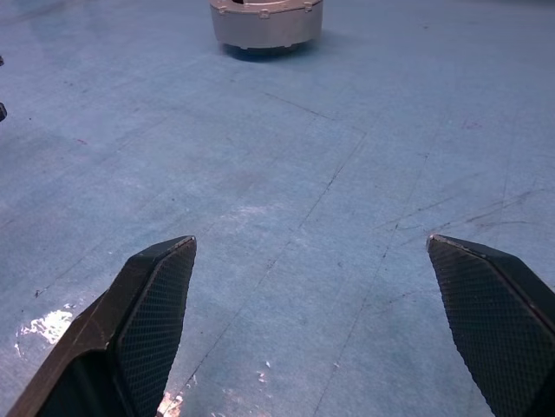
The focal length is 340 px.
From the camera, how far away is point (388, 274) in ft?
0.44

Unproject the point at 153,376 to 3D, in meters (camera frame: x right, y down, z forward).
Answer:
(-0.026, 0.035, 0.072)

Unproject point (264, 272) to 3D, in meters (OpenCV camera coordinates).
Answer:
(-0.004, 0.026, 0.138)

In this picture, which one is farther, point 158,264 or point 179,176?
point 179,176

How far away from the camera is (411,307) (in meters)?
0.12

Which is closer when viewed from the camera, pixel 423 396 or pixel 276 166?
pixel 423 396

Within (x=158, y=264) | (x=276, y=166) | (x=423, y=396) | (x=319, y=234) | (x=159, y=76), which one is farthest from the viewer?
(x=159, y=76)

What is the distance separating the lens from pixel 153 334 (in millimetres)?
71

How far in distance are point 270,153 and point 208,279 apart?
0.285 feet

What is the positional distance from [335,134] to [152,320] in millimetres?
164

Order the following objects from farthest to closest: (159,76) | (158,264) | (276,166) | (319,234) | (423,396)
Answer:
(159,76) → (276,166) → (319,234) → (423,396) → (158,264)

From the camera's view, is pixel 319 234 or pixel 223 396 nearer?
pixel 223 396

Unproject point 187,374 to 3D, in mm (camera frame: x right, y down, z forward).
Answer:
(-29, 54, 111)

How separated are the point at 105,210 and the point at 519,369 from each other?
167mm

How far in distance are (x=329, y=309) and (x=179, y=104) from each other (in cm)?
17.8

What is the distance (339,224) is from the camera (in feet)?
0.51

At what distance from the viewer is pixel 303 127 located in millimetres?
213

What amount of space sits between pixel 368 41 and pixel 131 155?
0.771 ft

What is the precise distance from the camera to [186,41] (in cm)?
32.2

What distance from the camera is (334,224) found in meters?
0.15

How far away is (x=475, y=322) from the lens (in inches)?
3.12

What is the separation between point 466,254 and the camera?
0.08 m

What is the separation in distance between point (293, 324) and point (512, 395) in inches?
2.70
